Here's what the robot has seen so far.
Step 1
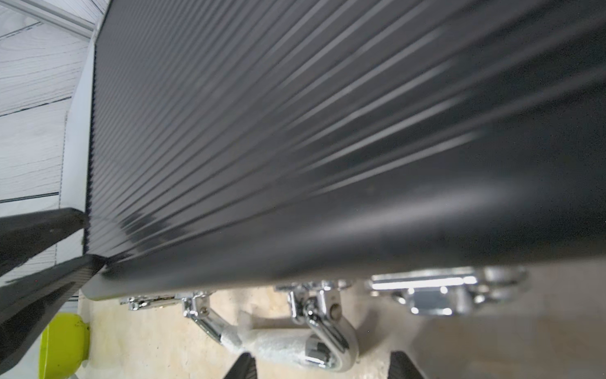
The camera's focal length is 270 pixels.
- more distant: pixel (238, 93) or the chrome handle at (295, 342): The chrome handle at (295, 342).
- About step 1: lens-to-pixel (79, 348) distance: 47 cm.
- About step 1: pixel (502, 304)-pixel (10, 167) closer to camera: Pixel (502, 304).
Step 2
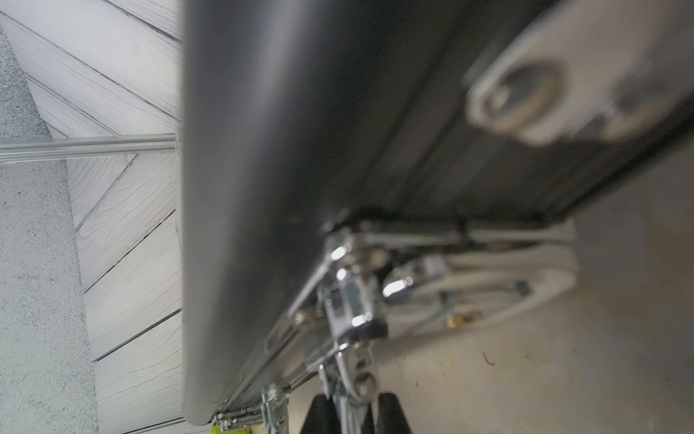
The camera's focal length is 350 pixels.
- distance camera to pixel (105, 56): 61 cm.
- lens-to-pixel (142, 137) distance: 80 cm.
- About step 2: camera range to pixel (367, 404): 8 cm.
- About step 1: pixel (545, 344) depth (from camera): 7 cm.
